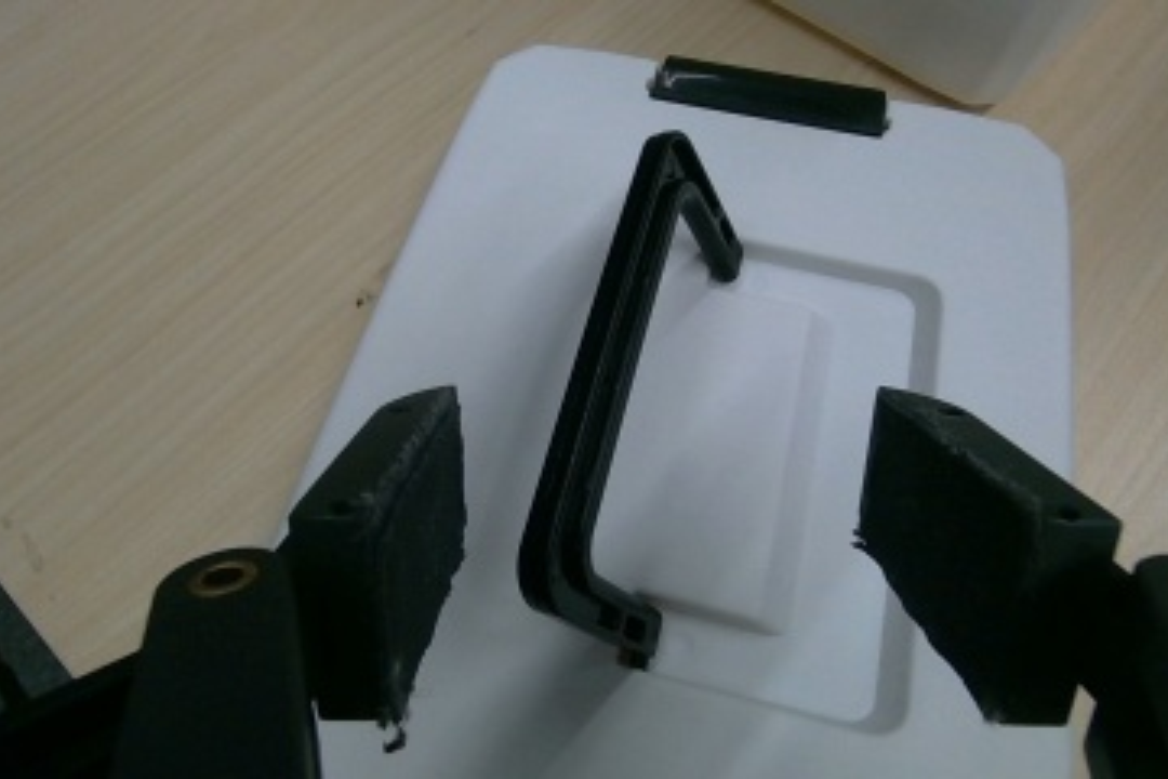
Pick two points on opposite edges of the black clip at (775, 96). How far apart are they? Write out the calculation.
Real size ~ 6.7 cm
Edges: (658, 77), (885, 115)
Size in the image = sqrt((885 - 658)**2 + (115 - 77)**2) = 230 px
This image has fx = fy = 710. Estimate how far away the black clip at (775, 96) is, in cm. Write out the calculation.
Distance = focal length * real size / size in the image = 710 * 6.7 / 230 = 20.7 cm
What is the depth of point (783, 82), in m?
0.207
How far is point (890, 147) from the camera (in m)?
0.200
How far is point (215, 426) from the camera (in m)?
0.203
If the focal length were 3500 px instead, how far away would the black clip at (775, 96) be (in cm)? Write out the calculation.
Distance = focal length * real size / size in the image = 3500 * 6.7 / 230 = 102.0 cm
